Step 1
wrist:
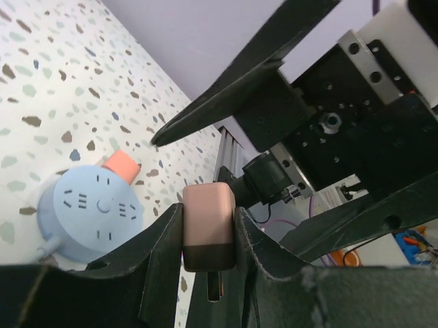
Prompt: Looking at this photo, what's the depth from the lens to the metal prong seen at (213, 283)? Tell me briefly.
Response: It's about 5.4 inches away.

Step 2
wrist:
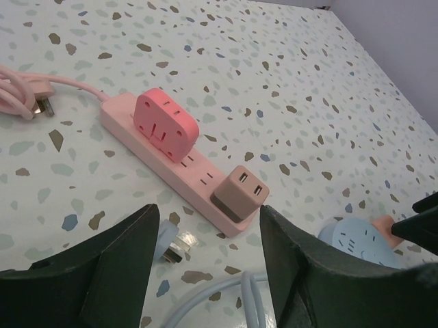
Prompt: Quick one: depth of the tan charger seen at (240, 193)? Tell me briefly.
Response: It's about 9.5 inches away.

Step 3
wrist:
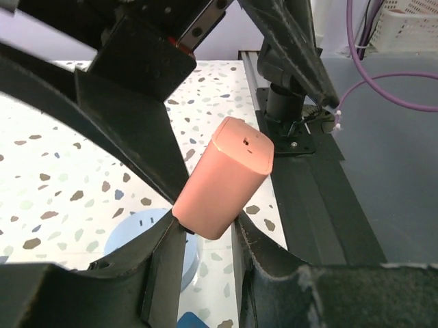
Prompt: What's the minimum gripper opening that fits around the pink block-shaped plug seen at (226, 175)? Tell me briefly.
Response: Best guess: 1.0 inches.

